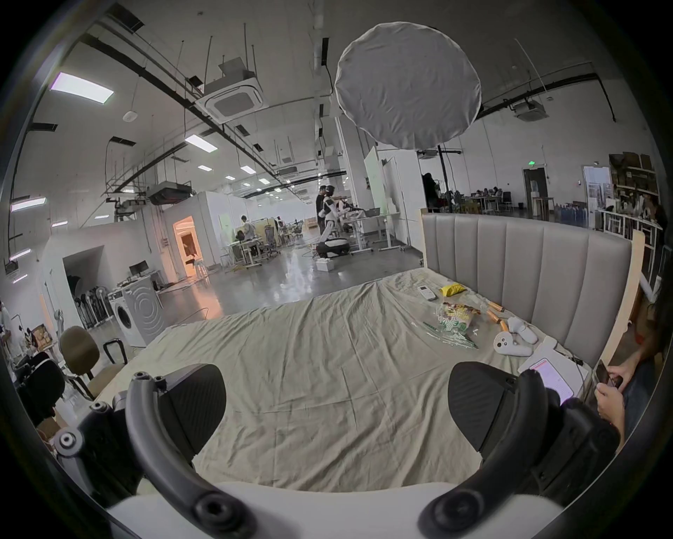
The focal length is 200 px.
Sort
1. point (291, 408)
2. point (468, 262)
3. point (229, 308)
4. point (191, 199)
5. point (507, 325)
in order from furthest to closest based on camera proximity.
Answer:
point (191, 199)
point (229, 308)
point (468, 262)
point (507, 325)
point (291, 408)

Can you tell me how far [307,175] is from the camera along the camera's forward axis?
280.86 inches

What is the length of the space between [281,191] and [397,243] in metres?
4.95

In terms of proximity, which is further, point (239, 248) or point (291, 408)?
point (239, 248)

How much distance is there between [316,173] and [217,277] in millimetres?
5178

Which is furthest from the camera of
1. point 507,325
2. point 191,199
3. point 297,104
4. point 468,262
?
point 191,199

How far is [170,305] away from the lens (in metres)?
3.49

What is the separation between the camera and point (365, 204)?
568.9cm

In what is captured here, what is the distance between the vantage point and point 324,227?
4.46 meters

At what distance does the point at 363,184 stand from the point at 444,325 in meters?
5.71

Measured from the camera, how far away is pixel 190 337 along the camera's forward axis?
0.92m

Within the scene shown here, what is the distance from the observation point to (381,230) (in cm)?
544.2

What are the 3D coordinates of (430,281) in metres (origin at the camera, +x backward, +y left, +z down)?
(-1.009, -0.513, 0.063)

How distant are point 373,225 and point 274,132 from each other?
5.30 m

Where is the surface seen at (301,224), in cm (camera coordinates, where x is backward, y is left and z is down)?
(-700.6, 127.1, -162.2)

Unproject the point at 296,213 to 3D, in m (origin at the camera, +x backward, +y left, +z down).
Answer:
(-7.120, 1.490, -2.086)

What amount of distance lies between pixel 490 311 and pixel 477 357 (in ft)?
0.83

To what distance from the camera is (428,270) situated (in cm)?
115.9

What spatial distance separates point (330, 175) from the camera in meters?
6.76

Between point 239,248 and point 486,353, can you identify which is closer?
point 486,353

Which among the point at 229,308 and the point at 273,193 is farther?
the point at 273,193

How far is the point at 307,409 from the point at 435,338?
0.46 m

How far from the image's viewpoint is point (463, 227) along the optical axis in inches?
30.06
